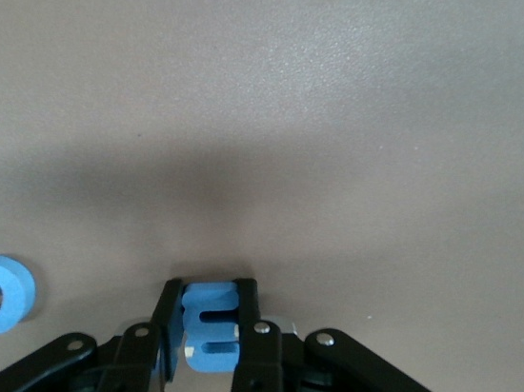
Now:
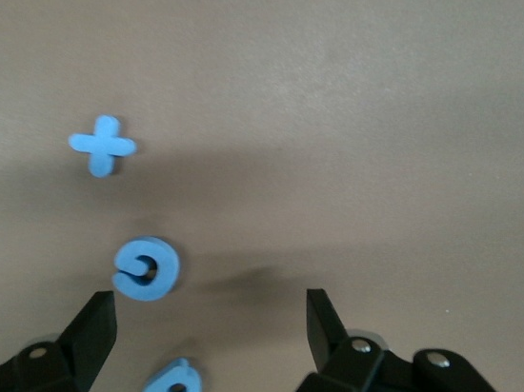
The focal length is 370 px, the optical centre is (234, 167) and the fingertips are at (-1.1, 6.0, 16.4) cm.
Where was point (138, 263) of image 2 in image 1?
out of view
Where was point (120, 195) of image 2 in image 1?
out of view
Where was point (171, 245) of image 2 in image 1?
[23, 263]
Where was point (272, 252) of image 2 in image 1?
[152, 263]
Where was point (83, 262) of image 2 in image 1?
out of view
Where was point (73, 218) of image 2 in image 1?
out of view
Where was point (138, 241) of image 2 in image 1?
out of view
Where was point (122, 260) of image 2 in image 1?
out of view
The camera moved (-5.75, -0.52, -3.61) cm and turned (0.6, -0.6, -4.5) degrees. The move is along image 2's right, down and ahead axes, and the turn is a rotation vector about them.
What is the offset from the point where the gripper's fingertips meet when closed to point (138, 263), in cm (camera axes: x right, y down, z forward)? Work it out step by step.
In image 1: out of view, so can't triangulate
Estimated depth ~ 18.5 cm
Right of the camera = (x - centre x) * depth / focal length = (138 - 234) * 18.5 / 370 = -4.8 cm
Down from the camera = (y - centre y) * depth / focal length = (263 - 167) * 18.5 / 370 = 4.8 cm
Offset = (right, down, depth) - fingertips = (-4.8, 4.8, 18.5) - (-1.1, 6.0, 16.4) = (-3.7, -1.2, 2.1) cm
Would the fingertips close on that exact spot? no
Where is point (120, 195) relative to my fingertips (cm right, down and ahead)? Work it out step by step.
In image 1: out of view, so can't triangulate
Estimated depth ~ 18.8 cm
Right of the camera = (x - centre x) * depth / focal length = (120 - 234) * 18.8 / 370 = -5.8 cm
Down from the camera = (y - centre y) * depth / focal length = (195 - 167) * 18.8 / 370 = 1.4 cm
Offset = (right, down, depth) - fingertips = (-5.8, 1.4, 18.8) - (-1.1, 6.0, 16.4) = (-4.7, -4.6, 2.4) cm
Would the fingertips close on that exact spot? no
